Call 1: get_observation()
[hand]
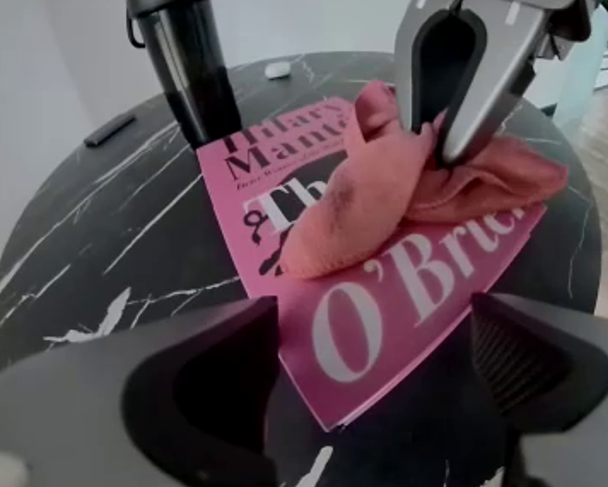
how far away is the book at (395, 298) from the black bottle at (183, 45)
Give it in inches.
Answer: 11.3in.
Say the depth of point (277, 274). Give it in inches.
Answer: 5.3in.
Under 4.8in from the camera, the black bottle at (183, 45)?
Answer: No.
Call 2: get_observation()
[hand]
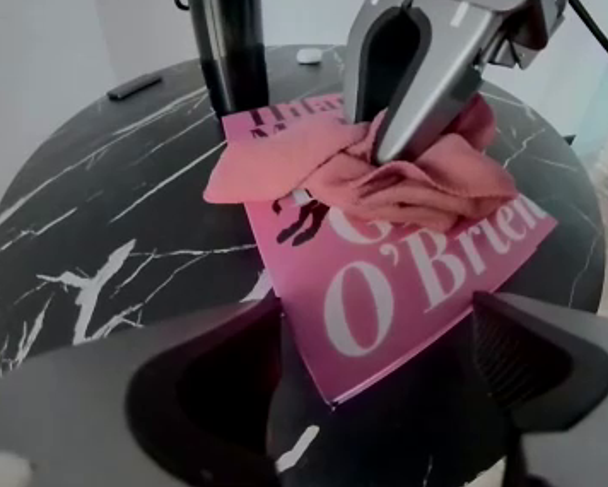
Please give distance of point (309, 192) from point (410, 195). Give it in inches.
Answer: 2.2in.
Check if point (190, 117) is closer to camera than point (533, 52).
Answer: No.
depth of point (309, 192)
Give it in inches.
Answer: 5.6in.
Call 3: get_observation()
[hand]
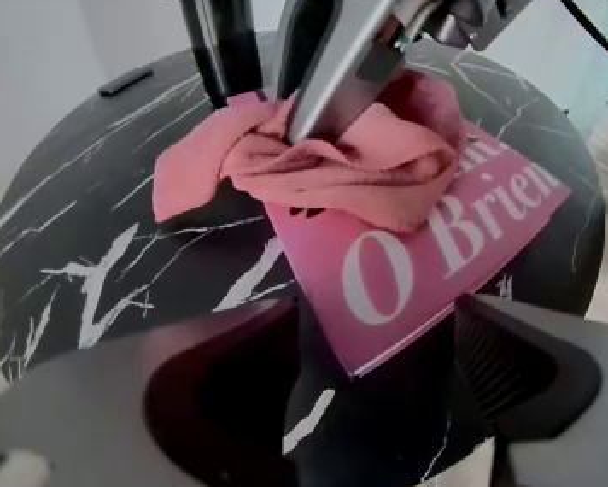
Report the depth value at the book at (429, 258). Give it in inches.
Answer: 4.3in.
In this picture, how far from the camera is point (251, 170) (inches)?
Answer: 5.0in.
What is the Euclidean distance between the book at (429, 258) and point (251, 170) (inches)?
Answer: 3.7in.
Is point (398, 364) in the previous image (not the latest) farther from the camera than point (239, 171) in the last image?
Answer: No.
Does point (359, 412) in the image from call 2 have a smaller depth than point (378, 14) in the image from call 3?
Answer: No.
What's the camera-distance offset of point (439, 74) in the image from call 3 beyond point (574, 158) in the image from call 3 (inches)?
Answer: 5.2in.
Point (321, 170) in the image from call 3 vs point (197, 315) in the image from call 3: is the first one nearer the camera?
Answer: Yes.
